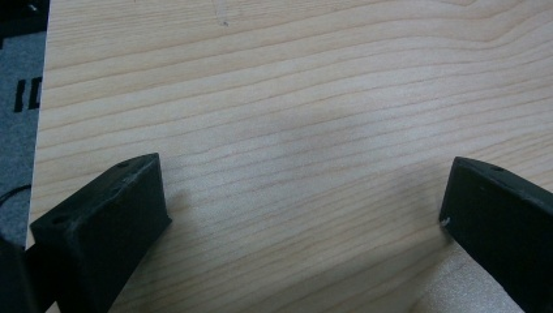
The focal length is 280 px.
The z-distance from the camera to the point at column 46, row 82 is 0.136 m.
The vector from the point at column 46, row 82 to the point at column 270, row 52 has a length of 0.111 m.
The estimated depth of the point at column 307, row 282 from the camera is 0.104 m.
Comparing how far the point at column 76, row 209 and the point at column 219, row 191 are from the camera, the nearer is the point at column 76, row 209.
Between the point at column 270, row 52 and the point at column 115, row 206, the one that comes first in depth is the point at column 115, row 206.
